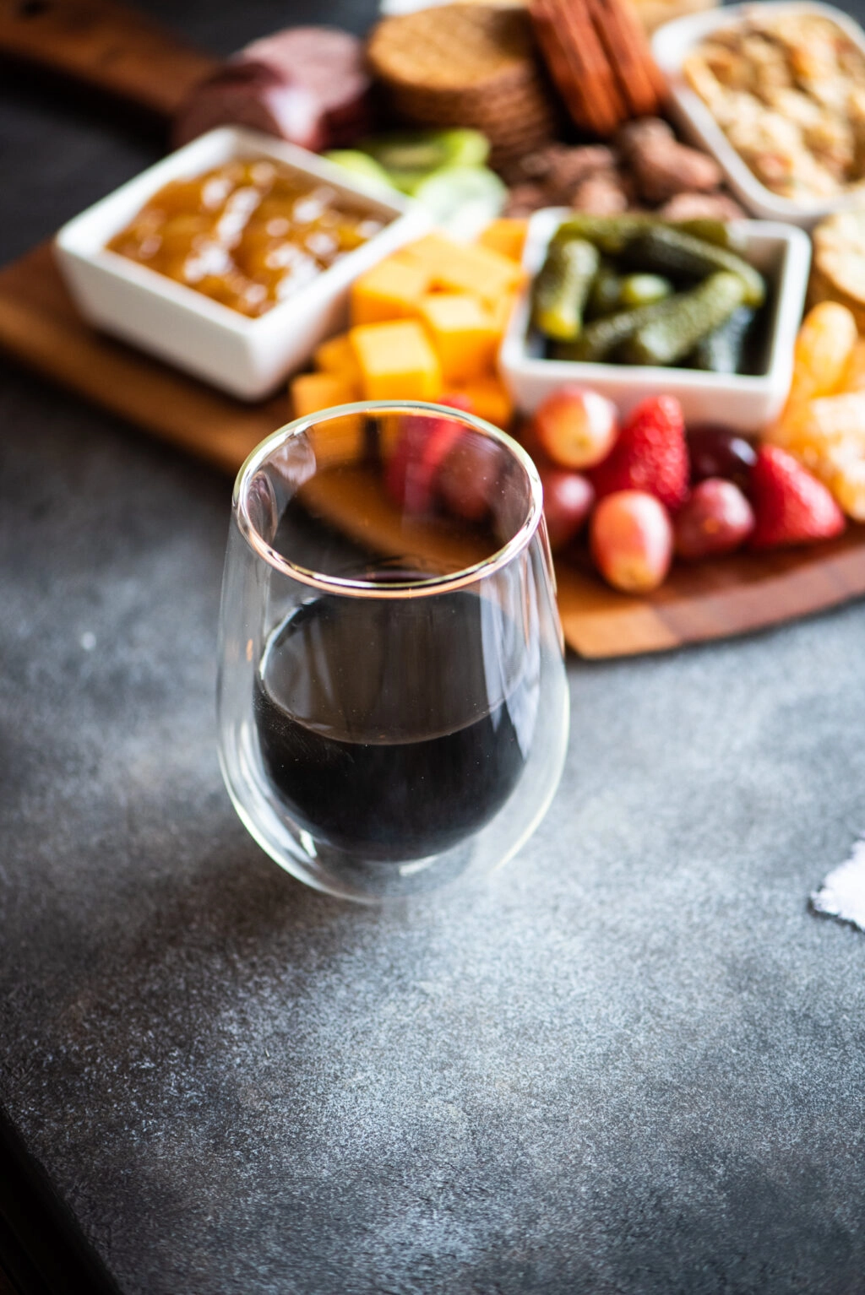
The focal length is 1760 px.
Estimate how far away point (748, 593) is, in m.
0.520
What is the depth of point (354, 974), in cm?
43.6
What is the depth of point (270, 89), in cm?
64.3
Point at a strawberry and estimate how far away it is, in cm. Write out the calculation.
Location: (648, 455)
Edges: (631, 489), (675, 398)
Apparent size = sqrt((675 - 631)**2 + (489 - 398)**2) = 101 px
Actual size ~ 3.1 cm
Depth = focal length * actual size / apparent size = 1760 * 3.1 / 101 = 54.0 cm
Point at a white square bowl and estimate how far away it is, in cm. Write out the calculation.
Location: (202, 316)
Edges: (70, 290), (427, 228)
Apparent size = sqrt((427 - 70)**2 + (290 - 228)**2) = 362 px
Actual size ~ 12.1 cm
Depth = focal length * actual size / apparent size = 1760 * 12.1 / 362 = 58.8 cm
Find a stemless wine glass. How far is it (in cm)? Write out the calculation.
Location: (390, 650)
Edges: (386, 402), (390, 895)
Apparent size = sqrt((390 - 386)**2 + (895 - 402)**2) = 493 px
Actual size ~ 11.4 cm
Depth = focal length * actual size / apparent size = 1760 * 11.4 / 493 = 40.7 cm
